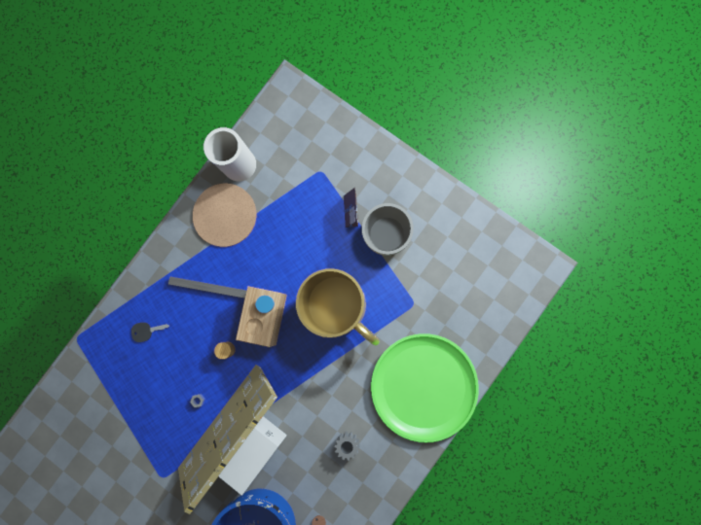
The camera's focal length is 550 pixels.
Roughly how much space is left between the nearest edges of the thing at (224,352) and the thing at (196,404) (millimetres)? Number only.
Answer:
59
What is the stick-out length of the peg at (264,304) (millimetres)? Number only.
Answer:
10
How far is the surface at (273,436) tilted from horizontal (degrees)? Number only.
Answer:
89
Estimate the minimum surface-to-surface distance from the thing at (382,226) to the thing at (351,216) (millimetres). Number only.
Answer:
8
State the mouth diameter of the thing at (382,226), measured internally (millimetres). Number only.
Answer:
60
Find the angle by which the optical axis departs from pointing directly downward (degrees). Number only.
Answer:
6
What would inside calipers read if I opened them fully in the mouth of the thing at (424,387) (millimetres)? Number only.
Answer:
136
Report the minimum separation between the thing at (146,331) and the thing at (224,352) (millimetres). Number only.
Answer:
78
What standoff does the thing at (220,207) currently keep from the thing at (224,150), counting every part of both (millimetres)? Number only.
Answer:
6
